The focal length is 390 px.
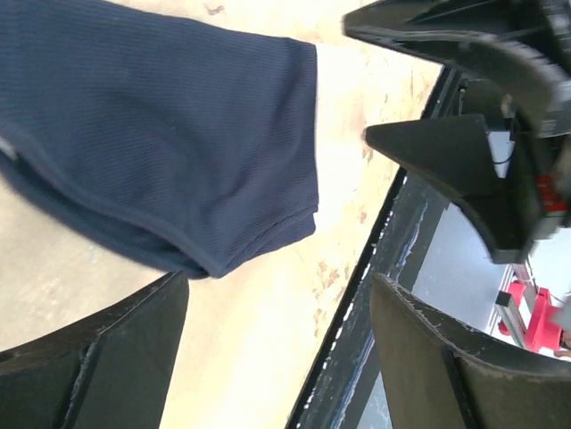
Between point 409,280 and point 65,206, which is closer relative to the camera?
point 65,206

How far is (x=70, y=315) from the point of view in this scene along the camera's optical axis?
20.0 cm

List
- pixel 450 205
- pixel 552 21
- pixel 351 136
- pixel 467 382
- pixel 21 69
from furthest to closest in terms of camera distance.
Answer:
pixel 450 205 → pixel 351 136 → pixel 21 69 → pixel 552 21 → pixel 467 382

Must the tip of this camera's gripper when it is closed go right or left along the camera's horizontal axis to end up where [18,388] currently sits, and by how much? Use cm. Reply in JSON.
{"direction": "left", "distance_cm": 3.7}

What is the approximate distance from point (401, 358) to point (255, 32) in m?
0.226

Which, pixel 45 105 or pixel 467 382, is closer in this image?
pixel 467 382

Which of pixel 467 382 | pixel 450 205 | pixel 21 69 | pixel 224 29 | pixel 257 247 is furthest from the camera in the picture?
pixel 450 205

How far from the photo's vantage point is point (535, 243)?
18.8 centimetres

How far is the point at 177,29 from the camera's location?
20.4 centimetres

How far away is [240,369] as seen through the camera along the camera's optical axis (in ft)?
0.970

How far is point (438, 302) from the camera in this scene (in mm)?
552

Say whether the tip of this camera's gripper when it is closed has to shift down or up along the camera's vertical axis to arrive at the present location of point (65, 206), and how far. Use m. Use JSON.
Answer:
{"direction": "up", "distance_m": 0.029}

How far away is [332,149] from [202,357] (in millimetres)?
194

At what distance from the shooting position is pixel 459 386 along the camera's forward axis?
66mm

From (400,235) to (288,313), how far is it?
0.183m

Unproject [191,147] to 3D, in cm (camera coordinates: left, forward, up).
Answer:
(5.4, 22.4, 3.8)

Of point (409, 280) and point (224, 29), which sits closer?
point (224, 29)

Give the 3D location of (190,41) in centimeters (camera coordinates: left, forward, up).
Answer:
(5.2, 21.2, 9.4)

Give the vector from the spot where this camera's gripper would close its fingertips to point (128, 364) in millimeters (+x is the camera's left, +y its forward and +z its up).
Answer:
(35, -54, -11)

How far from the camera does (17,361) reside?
69 mm

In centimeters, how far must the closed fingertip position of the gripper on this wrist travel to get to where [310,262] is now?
19.0

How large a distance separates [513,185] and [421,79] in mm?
259

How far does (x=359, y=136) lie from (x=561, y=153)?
21.1 cm

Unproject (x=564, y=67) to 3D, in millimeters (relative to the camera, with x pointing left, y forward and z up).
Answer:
(-90, 121, 48)

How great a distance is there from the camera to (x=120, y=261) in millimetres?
215

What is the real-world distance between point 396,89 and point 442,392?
0.368 metres

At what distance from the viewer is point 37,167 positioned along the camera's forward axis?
0.548ft
